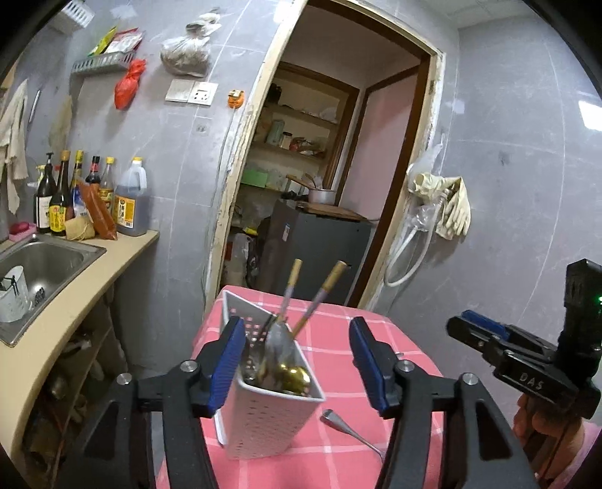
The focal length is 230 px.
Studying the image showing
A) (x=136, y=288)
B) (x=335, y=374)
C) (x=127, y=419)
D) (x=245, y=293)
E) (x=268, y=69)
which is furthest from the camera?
(x=136, y=288)

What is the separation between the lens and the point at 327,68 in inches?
60.43

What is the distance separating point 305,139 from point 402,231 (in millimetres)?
1471

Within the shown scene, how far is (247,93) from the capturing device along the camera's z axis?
1.995 feet

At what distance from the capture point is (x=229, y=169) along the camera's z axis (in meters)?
0.707

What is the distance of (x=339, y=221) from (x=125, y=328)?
1231mm

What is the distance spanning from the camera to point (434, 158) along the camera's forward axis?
782mm

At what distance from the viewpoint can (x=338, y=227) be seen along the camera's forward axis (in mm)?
1279

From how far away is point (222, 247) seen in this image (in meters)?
0.809

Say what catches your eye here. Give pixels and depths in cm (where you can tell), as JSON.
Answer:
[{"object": "white perforated utensil holder", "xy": [263, 421], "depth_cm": 15.1}, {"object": "counter", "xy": [75, 293]}, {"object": "doorway", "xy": [320, 169], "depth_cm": 203.8}, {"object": "grey cabinet", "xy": [312, 248], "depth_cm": 127.2}, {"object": "steel sink", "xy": [45, 260]}, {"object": "pink checked tablecloth", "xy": [339, 444], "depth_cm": 23.1}]

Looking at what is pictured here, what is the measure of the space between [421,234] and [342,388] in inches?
29.39

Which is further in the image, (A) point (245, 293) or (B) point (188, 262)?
(B) point (188, 262)

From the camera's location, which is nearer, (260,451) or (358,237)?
(260,451)

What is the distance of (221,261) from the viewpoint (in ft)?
2.788

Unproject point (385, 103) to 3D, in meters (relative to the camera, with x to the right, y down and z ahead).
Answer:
(0.655, -1.186, 1.351)

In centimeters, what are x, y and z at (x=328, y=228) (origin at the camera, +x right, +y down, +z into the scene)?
(16.8, -18.1, 126.0)

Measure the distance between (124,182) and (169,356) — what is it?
796 mm

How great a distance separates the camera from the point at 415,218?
2.623 ft
